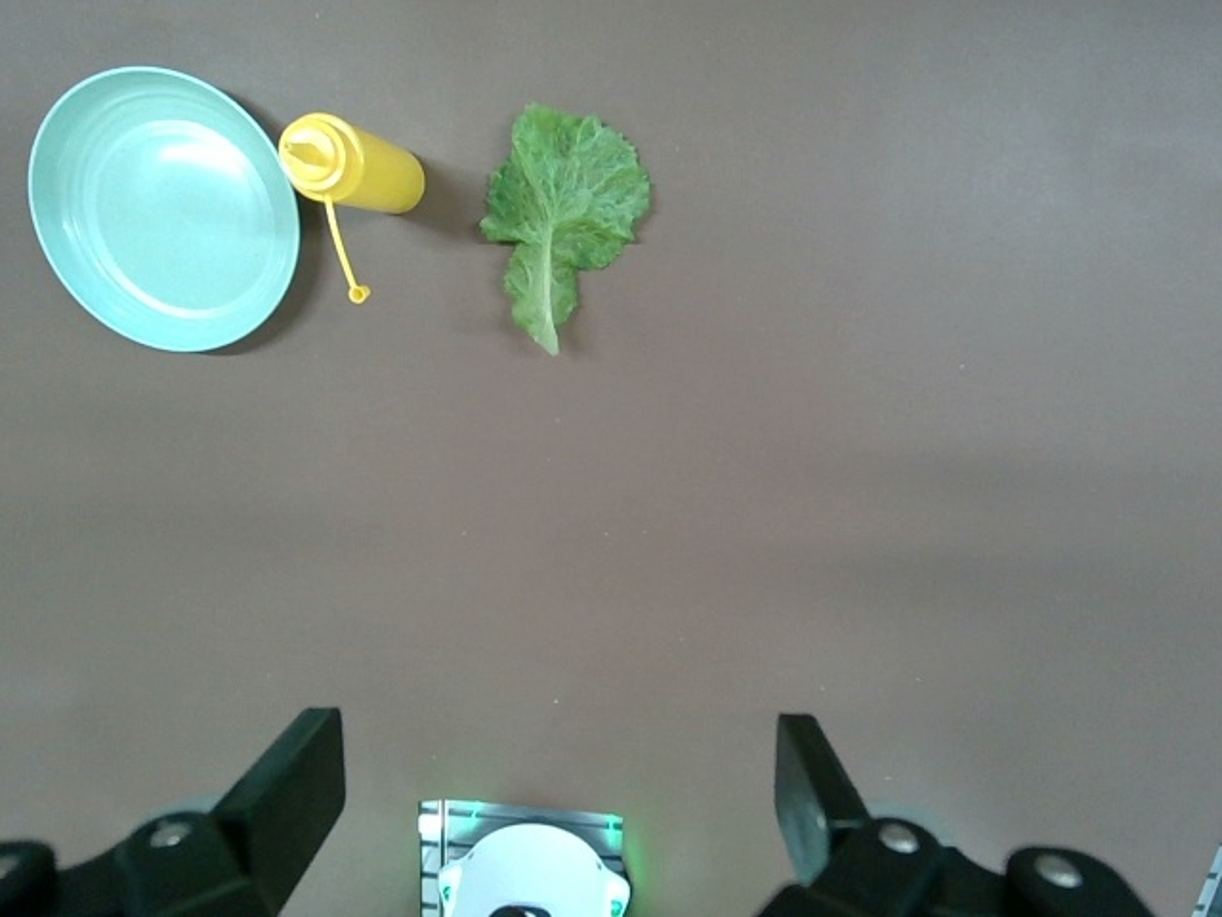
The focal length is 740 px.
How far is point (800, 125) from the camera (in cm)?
53.6
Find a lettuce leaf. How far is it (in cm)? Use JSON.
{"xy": [564, 203], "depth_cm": 53.6}
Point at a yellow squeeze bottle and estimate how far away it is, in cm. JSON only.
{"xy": [356, 167], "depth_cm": 42.2}
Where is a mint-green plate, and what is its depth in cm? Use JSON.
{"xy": [163, 207], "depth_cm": 55.8}
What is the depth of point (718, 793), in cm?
70.2
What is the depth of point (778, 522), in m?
0.62
